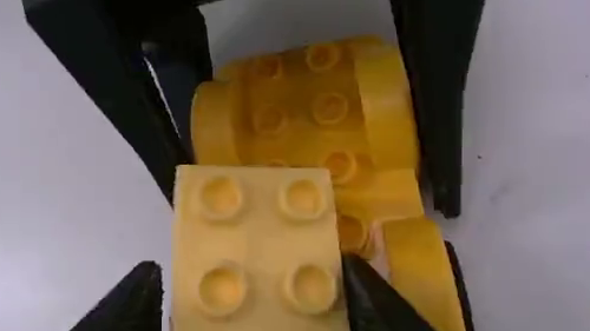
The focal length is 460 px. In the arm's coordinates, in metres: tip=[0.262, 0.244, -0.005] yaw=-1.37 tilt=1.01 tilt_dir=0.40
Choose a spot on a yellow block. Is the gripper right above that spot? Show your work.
Yellow block: pixel (256, 233)
Spot straight below the gripper: (252, 284)
Offset right in the picture ≈ 0.005 m
Offset up in the picture ≈ 0.006 m
Picture right, in the arm's axes = (cos(yaw), sin(yaw)) = (cos(-1.37), sin(-1.37)) = (0.199, -0.980)
Picture up, in the arm's axes = (-sin(yaw), cos(yaw)) = (0.980, 0.199)
Move = offset right · picture right + offset up · picture up = 0.005 · (0.199, -0.980) + 0.006 · (0.980, 0.199) = (0.007, -0.004) m
Goal = tip + move = (0.262, 0.244) + (0.007, -0.004) = (0.269, 0.240) m
Length of the move = √(0.007² + (-0.004)²) = 0.008 m
Lined up (within 0.02 m)? 0.008 < 0.02, so yes
